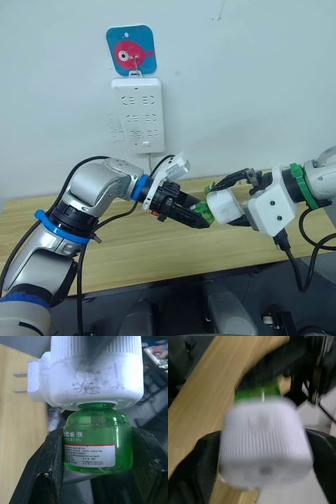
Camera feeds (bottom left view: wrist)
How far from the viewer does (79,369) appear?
6.4cm

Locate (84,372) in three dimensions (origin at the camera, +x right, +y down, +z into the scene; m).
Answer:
(0.000, -0.022, 0.064)

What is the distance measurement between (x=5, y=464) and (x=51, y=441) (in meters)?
0.228

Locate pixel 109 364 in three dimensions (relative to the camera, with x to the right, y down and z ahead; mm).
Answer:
(12, -25, 64)

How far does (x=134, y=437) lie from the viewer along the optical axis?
8.0 centimetres

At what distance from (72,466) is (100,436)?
2.3 cm

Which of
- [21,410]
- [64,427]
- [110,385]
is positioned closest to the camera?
[110,385]

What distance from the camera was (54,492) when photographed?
2.45 inches

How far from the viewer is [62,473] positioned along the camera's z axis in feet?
0.262

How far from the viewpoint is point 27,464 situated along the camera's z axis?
0.063 m

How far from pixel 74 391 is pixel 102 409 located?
21mm

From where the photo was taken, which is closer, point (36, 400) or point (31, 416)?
point (36, 400)

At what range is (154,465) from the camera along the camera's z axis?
0.198 ft

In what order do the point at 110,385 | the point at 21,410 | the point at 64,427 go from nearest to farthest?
the point at 110,385
the point at 64,427
the point at 21,410

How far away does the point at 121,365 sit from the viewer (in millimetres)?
64

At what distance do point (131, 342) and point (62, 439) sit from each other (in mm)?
63

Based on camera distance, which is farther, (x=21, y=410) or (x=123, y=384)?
(x=21, y=410)

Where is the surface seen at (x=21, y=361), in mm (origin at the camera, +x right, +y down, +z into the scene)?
(-195, -185, 431)

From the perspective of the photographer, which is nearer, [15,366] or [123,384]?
[123,384]

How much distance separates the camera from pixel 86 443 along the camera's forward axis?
0.237ft

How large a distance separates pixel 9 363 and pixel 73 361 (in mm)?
416

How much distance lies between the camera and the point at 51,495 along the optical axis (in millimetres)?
62

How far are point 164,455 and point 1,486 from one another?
0.855ft
